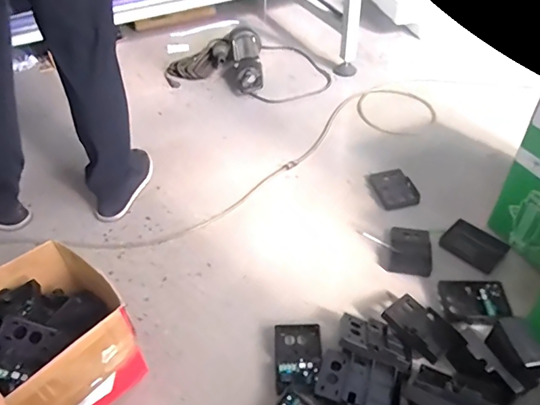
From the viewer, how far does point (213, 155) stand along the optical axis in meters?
1.23

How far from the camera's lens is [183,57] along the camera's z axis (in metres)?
1.52

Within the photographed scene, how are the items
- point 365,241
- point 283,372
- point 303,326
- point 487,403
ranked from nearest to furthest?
point 487,403
point 283,372
point 303,326
point 365,241

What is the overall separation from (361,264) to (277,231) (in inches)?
7.99

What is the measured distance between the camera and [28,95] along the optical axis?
3.721 ft

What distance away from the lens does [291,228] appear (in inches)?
41.92

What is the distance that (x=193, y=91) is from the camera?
1440mm

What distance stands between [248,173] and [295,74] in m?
0.51

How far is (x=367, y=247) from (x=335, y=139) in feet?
1.23

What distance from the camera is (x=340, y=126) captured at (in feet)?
4.29

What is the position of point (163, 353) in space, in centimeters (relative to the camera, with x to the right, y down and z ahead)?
(-20.2, 28.6, 86.6)

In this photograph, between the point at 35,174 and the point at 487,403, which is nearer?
the point at 487,403

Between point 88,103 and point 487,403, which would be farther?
point 88,103

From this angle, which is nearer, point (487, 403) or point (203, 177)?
point (487, 403)

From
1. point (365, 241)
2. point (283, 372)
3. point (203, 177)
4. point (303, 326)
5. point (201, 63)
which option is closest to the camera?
point (283, 372)

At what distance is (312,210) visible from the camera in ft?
3.63

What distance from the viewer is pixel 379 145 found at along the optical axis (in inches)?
49.18

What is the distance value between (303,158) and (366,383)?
0.63m

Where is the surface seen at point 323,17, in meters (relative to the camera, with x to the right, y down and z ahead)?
(0.198, -0.690, 1.700)

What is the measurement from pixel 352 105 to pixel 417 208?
430 mm

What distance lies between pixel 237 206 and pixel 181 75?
60.3 centimetres

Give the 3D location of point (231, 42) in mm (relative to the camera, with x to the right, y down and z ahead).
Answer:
(-126, -520, 1481)

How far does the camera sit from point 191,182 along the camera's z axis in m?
1.17
